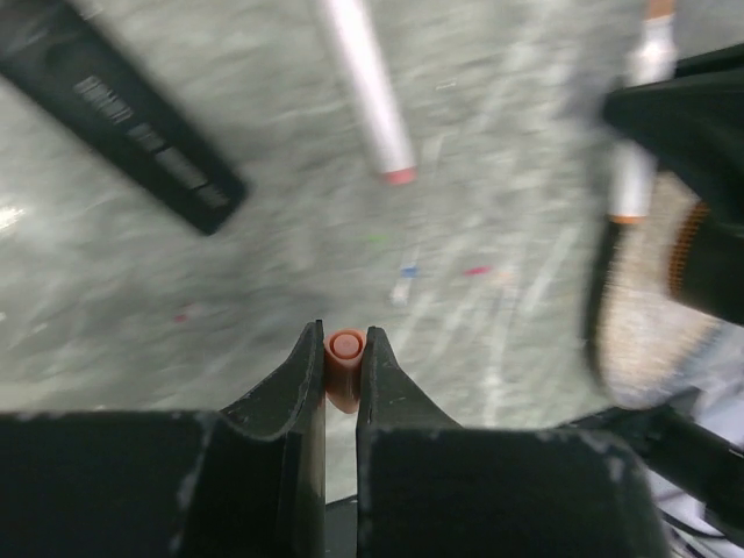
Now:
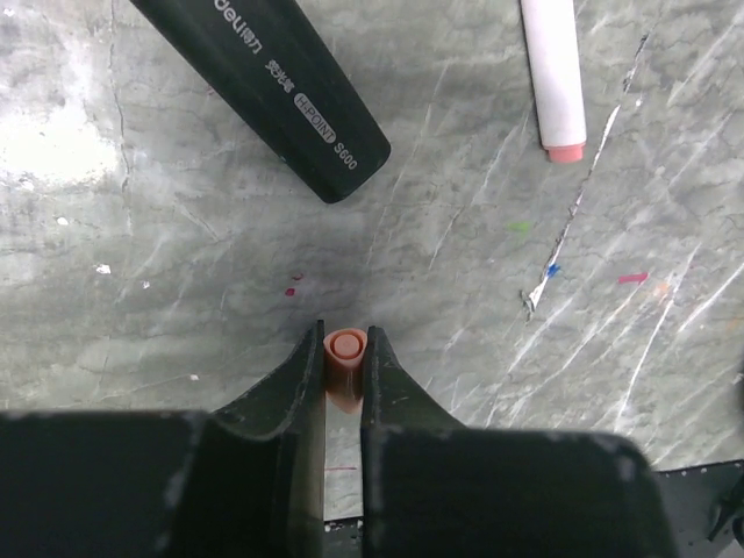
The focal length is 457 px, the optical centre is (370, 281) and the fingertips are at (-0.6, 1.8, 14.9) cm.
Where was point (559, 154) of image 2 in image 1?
[391, 178]
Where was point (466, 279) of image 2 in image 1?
[338, 287]
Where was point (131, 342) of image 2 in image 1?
[30, 383]
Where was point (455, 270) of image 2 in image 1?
[326, 281]
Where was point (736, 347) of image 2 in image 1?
[572, 317]
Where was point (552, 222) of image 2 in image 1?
[402, 232]
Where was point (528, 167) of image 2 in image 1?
[373, 190]
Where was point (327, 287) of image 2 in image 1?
[214, 310]
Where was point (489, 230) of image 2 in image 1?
[351, 244]
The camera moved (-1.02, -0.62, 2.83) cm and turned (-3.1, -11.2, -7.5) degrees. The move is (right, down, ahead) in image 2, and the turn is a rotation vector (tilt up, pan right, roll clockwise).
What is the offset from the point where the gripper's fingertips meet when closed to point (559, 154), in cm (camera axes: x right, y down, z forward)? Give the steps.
Same point in image 1: (391, 178)
Lens distortion: small
With the camera's turn undone = (391, 178) rotated by (3.1, 11.2, 7.5) degrees = (499, 158)
Disparity in x = 499 - 559 = -60 px
Pixels from centre = 499 - 370 = 129 px
Depth = (focal length * move right - pixels from centre * move ahead) / disparity = (457 * (-1.02) - 129 * 2.83) / (-60) = (-466.14 - 365.07) / (-60) = -831.21 / (-60) = 13.9 cm
Right of the camera = (x - centre x) * depth / focal length = (559 - 370) * 13.9 / 457 = 5.7 cm
Down from the camera = (y - centre y) * depth / focal length = (154 - 281) * 13.9 / 457 = -3.9 cm
From the fingertips = (right, down, depth) - fingertips = (5.7, -3.9, 13.9) - (-0.6, 1.8, 14.9) = (6.3, -5.7, -1.0) cm
Between the fingers? no
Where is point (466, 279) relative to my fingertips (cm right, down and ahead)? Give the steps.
Same point in image 1: (338, 287)
Lens distortion: small
With the camera's turn undone = (338, 287) rotated by (3.1, 11.2, 7.5) degrees = (429, 264)
Disparity in x = 429 - 466 = -37 px
Pixels from centre = 429 - 370 = 59 px
Depth = (focal length * move right - pixels from centre * move ahead) / disparity = (457 * (-1.02) - 59 * 2.83) / (-37) = (-466.14 - 166.97) / (-37) = -633.11 / (-37) = 17.1 cm
Right of the camera = (x - centre x) * depth / focal length = (466 - 370) * 17.1 / 457 = 3.6 cm
Down from the camera = (y - centre y) * depth / focal length = (279 - 281) * 17.1 / 457 = -0.1 cm
From the fingertips = (right, down, depth) - fingertips = (3.6, -0.1, 17.1) - (-0.6, 1.8, 14.9) = (4.2, -1.9, 2.2) cm
Between the fingers? no
